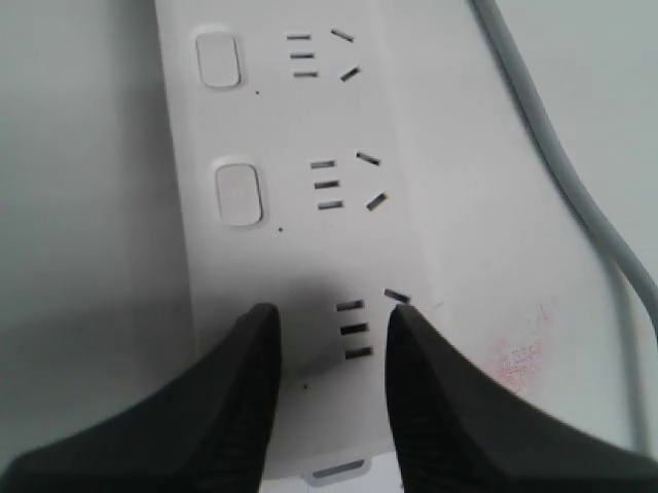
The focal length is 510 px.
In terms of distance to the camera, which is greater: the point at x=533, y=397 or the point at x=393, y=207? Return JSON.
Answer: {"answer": "point at x=533, y=397"}
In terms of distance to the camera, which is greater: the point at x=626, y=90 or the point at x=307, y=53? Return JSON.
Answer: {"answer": "point at x=626, y=90"}
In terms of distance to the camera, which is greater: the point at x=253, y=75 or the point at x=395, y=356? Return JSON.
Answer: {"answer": "point at x=253, y=75"}
